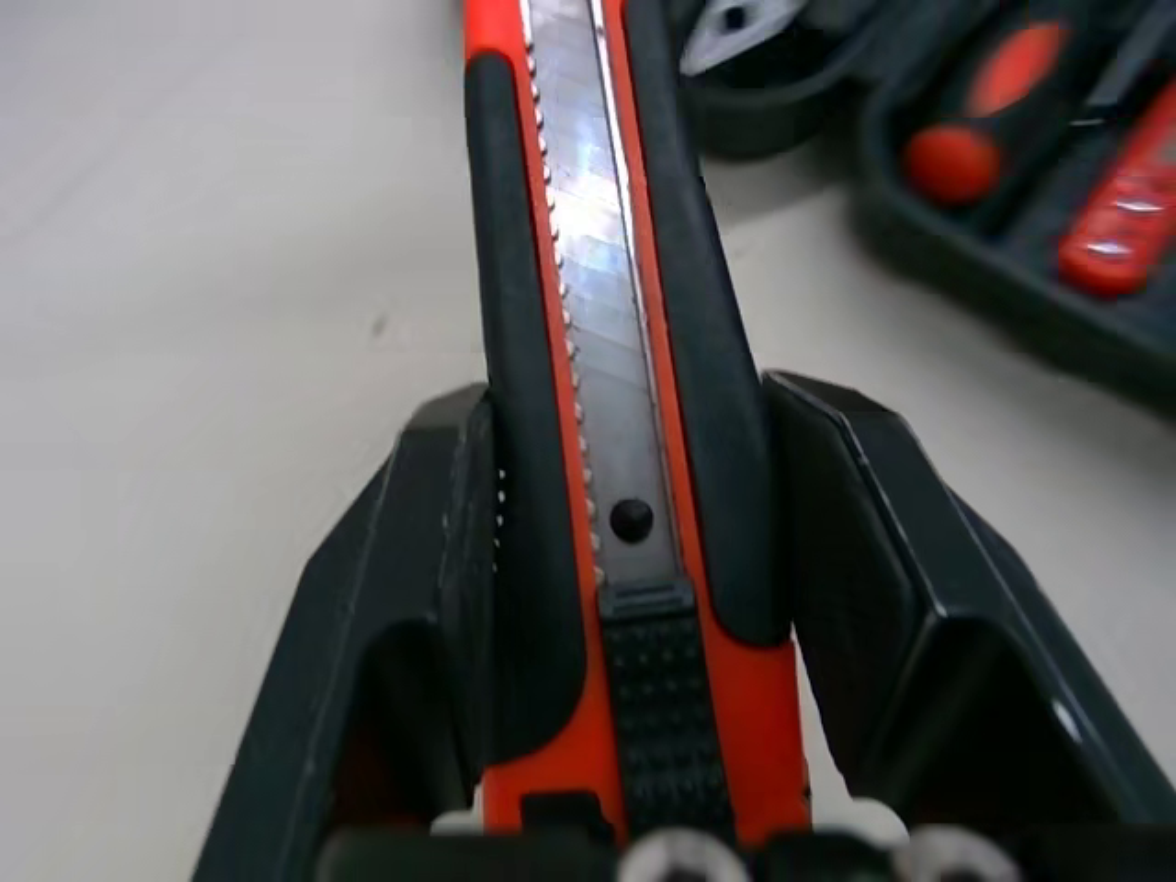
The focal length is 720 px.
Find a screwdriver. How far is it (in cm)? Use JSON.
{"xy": [1015, 78], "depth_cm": 18.2}
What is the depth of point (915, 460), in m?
0.07
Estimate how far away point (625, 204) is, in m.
0.10
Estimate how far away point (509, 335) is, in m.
0.10
